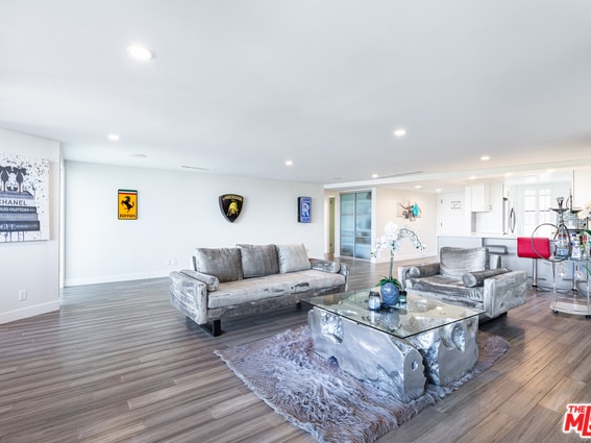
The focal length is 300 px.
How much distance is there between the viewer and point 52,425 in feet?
5.87

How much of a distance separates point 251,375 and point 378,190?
7.66 m

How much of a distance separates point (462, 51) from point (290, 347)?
272cm

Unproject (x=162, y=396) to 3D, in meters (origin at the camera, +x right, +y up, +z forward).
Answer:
(-0.94, -1.23, 2.11)

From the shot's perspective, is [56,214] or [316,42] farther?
[56,214]

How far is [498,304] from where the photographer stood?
3526mm

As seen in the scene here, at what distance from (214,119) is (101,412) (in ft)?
9.19

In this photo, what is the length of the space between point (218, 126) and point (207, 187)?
12.2 feet

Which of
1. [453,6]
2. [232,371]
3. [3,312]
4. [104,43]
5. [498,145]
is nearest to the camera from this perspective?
[453,6]

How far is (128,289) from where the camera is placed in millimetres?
5343

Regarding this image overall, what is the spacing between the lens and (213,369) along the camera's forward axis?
2512 mm

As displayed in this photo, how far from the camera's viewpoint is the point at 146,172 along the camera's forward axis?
634 centimetres

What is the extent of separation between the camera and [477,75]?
235 cm

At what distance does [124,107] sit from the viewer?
3.00 metres

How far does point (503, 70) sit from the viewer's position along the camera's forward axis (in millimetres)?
2277

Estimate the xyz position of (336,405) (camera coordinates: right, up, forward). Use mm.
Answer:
(265, -1215, 2010)

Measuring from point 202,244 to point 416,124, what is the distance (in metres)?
5.34

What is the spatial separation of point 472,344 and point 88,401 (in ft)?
9.62

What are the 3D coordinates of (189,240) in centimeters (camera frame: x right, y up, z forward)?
(-247, -43, 694)

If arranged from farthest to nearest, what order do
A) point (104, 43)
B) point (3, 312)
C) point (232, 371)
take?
point (3, 312) → point (232, 371) → point (104, 43)

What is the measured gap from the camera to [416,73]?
2317 millimetres

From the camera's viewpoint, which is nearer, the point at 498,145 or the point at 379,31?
the point at 379,31
